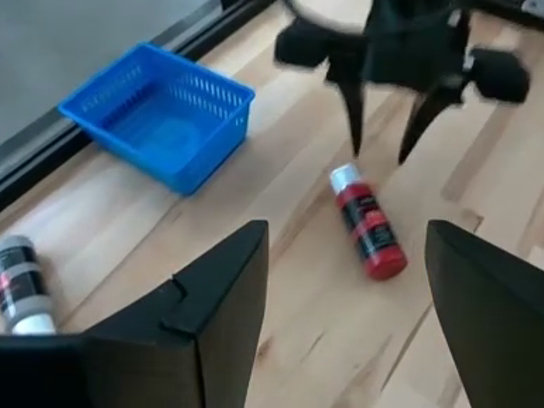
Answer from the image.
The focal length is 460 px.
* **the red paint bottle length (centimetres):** 10.1
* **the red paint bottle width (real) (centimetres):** 2.9
